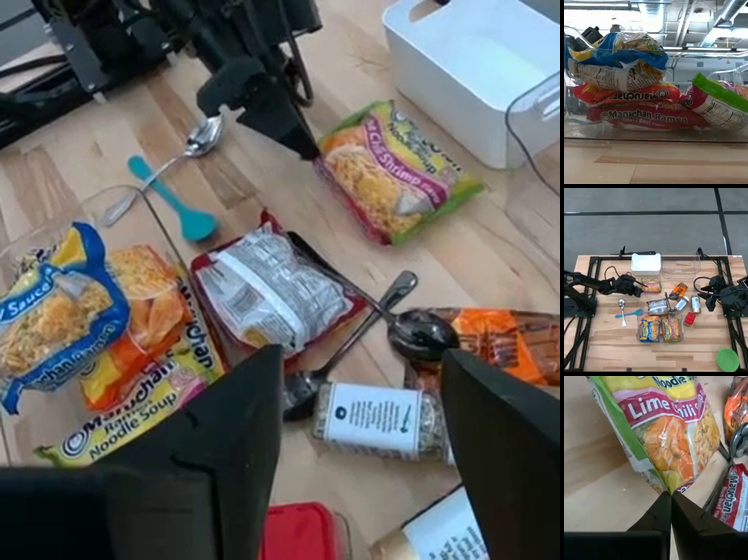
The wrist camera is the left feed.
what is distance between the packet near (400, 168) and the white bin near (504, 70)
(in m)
Roughly 0.192 meters.
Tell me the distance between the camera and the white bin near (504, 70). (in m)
Roughly 0.536 meters.
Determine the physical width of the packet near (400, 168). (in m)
Roughly 0.100 meters.
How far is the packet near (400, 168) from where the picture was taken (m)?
Roughly 0.456 meters.
